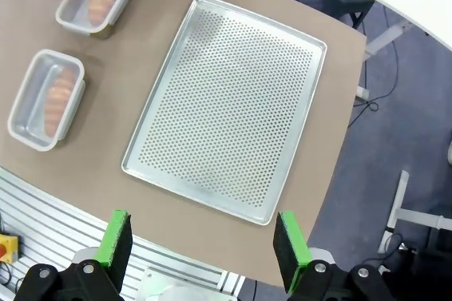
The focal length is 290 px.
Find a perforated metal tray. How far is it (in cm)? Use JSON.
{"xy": [218, 131], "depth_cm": 56.0}
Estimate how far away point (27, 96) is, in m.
0.524
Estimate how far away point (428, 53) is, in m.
1.526
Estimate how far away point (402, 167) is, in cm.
145.1
